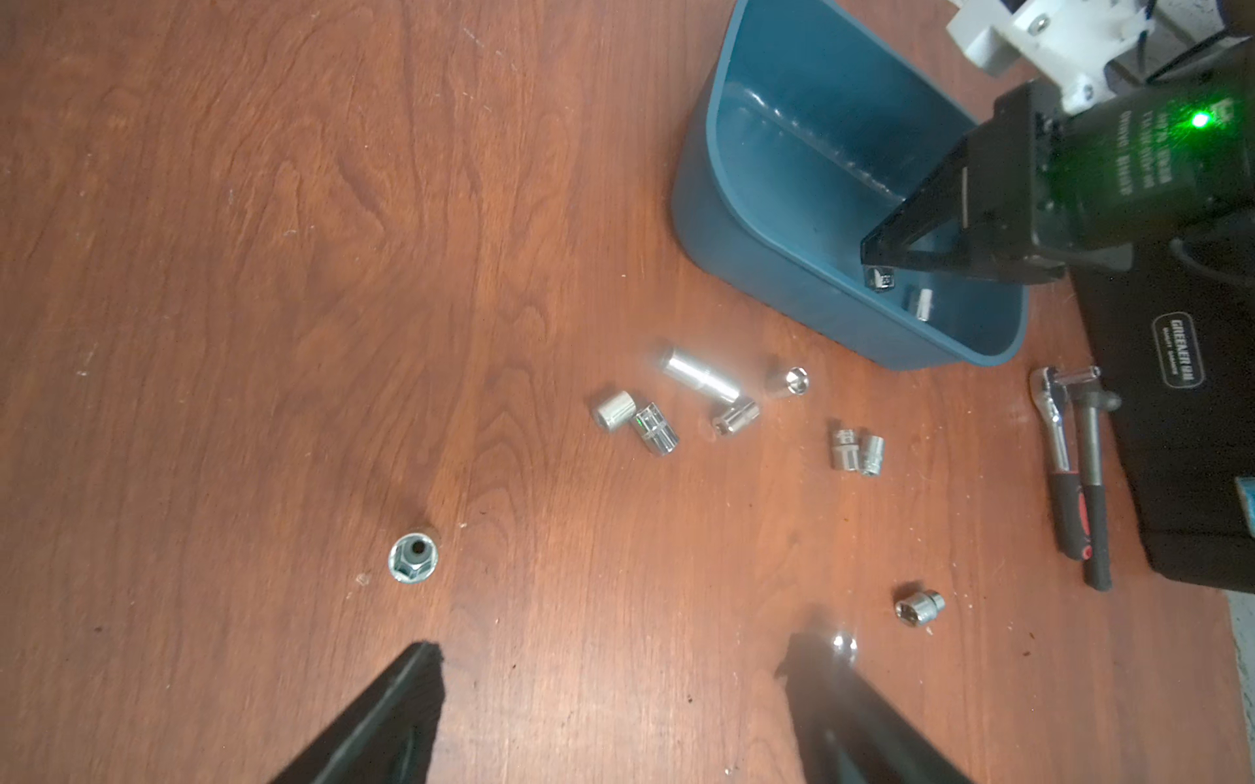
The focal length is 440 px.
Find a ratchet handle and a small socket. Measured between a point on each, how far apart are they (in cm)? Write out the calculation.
Ratchet handle: pixel (1065, 480), depth ≈ 35.8 cm
Small socket: pixel (742, 412), depth ≈ 26.1 cm
Offset across the image ≈ 29.7 cm
Depth offset = 35.8 - 26.1 = 9.7 cm
Total distance = √(offset across the image² + depth offset²) = √(29.7² + 9.7²) = 31.2 cm
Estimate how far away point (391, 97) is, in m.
0.235
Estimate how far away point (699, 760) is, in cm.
23.5
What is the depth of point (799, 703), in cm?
8.7
